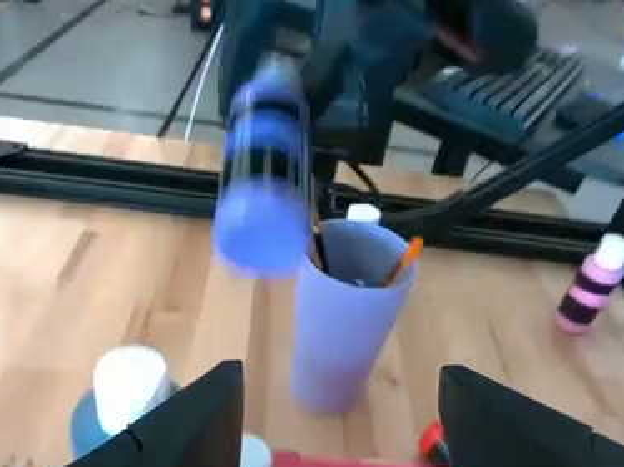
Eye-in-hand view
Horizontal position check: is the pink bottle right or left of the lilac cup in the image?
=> right
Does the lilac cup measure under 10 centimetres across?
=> yes
